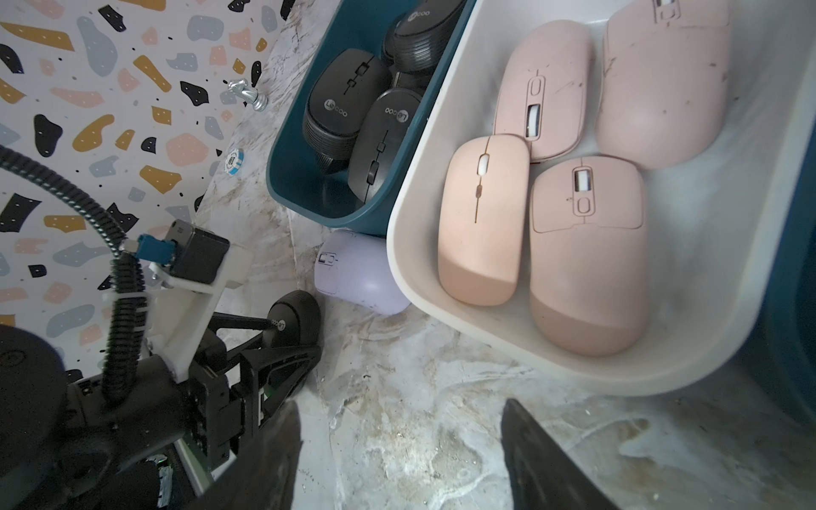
Between the white bin located at (721, 199) and the dark teal plastic bin located at (318, 195), the object the gripper's fingertips would have to travel farther to reach is the dark teal plastic bin.
Measured against the white bin located at (721, 199), the topmost black mouse located at (423, 32) falls to the left in the image.
Sliding the topmost black mouse located at (423, 32) over to the white bin located at (721, 199) would move it in the image in this vertical direction: down.
Pushing the white bin located at (721, 199) to the topmost black mouse located at (423, 32) moves it, in depth from the camera, farther
